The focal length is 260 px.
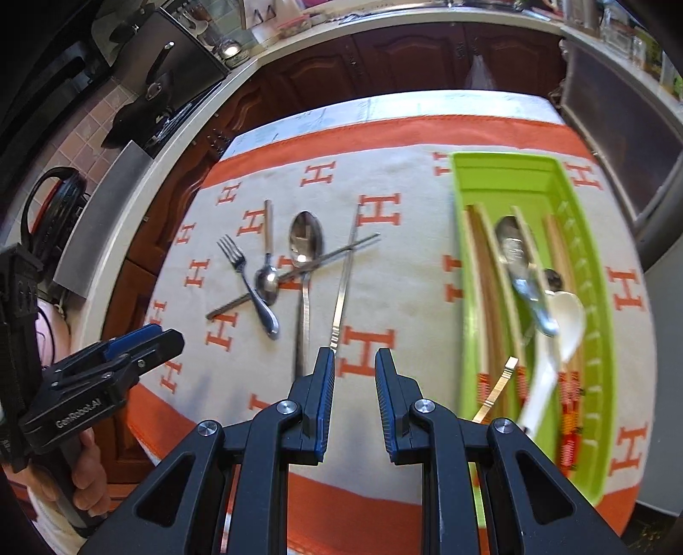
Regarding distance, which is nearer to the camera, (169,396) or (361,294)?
(361,294)

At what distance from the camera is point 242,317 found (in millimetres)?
273

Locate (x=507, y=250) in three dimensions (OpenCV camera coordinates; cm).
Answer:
(12.9, -3.6, 19.0)

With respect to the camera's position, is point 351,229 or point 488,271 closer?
point 488,271

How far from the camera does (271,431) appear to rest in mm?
68

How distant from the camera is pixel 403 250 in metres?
0.241

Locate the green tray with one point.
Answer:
(598, 299)

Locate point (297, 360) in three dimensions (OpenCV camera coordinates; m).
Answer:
(-0.051, 0.061, 0.231)

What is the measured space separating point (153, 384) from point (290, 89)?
102.8 centimetres

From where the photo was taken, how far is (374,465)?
17.5 cm

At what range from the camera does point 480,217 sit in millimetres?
216

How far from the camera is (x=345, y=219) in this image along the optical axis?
277 mm

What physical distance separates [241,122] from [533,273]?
86.3 cm

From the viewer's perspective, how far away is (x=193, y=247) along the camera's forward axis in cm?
36.1

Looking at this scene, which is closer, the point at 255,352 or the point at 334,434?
the point at 334,434

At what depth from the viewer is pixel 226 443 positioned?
0.066 meters

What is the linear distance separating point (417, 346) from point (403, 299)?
1.67 inches

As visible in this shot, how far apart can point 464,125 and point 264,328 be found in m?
0.362
